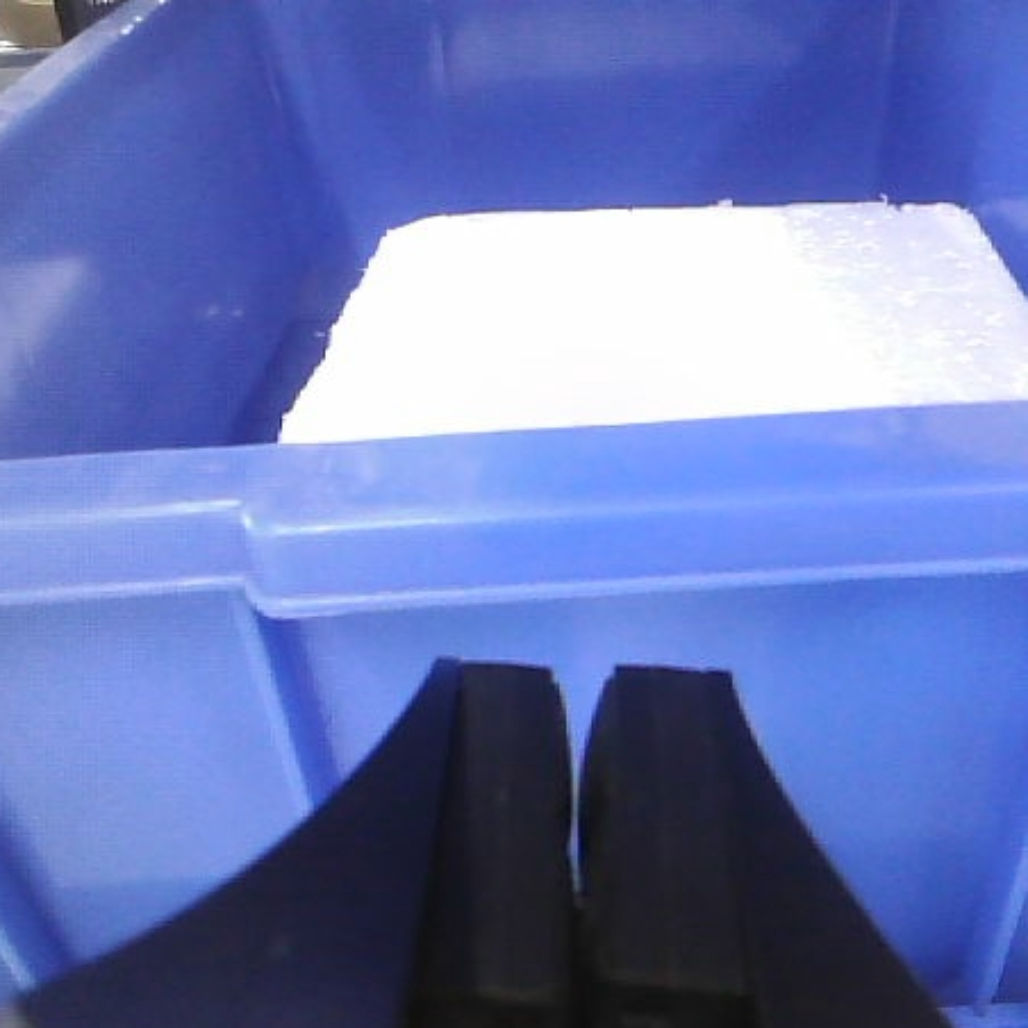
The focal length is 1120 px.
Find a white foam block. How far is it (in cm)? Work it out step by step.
Location: (676, 308)
Opposite edges: (331, 332), (1021, 291)
Apparent span = √((1021 - 331)² + (332 - 291)²) = 691 px
Actual span ≈ 24.1 cm
Depth = focal length · actual span / apparent span = 1120 · 24.1 / 691 = 39.1 cm
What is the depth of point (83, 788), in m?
0.21
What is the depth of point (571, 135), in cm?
58.2
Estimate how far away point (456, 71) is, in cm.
56.6
